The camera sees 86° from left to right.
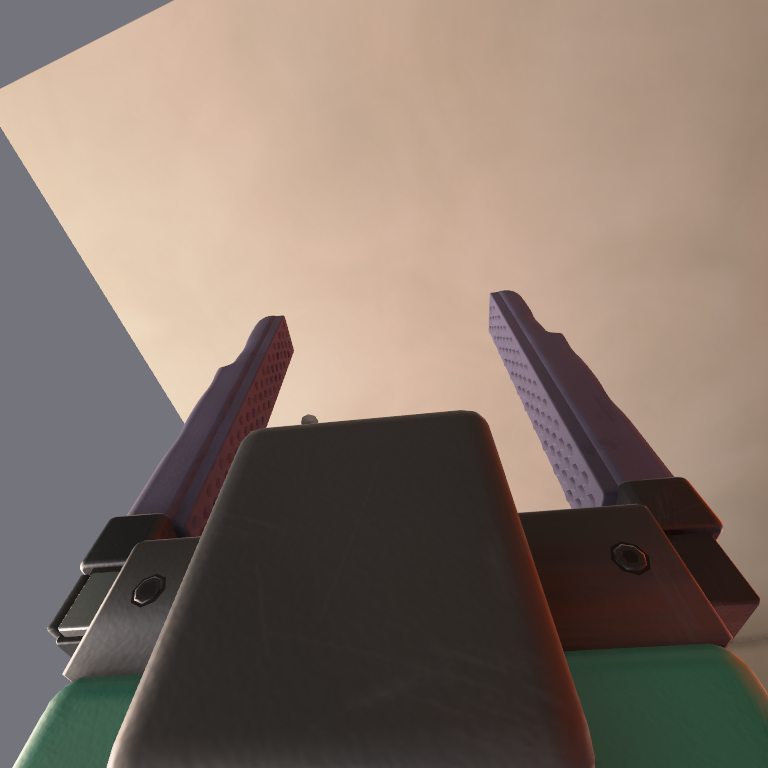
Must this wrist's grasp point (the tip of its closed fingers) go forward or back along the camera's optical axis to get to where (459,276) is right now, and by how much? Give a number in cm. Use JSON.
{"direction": "forward", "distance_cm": 80.2}

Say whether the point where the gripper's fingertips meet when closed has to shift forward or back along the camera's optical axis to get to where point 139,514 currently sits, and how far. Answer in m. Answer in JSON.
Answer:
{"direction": "back", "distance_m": 0.082}

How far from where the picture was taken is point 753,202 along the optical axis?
34.37 inches

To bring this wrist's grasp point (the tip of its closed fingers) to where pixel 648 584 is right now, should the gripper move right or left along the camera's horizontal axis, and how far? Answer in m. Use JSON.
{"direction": "right", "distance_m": 0.032}

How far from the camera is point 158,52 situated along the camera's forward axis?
81.1 cm

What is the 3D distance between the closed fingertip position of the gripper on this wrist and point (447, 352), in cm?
90.2

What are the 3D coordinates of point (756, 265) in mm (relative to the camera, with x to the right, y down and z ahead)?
(838, -267, 927)

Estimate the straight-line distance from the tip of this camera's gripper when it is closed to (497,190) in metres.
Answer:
0.85

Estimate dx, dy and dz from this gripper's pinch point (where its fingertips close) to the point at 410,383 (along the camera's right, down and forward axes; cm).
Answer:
(6.9, 2.3, 92.9)

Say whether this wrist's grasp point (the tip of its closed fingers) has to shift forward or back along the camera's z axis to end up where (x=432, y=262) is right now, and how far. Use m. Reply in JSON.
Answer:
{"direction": "forward", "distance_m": 0.792}

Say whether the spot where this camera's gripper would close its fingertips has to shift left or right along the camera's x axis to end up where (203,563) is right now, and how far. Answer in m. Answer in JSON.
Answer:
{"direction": "left", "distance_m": 0.018}

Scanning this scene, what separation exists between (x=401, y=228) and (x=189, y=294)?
1.788ft

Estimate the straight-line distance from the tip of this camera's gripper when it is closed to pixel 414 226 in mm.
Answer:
831

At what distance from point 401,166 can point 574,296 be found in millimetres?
497

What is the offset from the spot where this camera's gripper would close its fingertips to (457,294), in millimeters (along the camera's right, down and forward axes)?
(175, -190, 821)

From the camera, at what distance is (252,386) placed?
12.4cm

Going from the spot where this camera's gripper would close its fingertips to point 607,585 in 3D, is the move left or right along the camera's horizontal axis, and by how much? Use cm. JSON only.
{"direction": "right", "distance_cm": 2.7}

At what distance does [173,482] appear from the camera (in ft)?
0.30

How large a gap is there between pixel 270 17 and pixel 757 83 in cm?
93.6

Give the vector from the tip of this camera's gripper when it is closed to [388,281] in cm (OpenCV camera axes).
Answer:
(0.9, -22.0, 81.6)
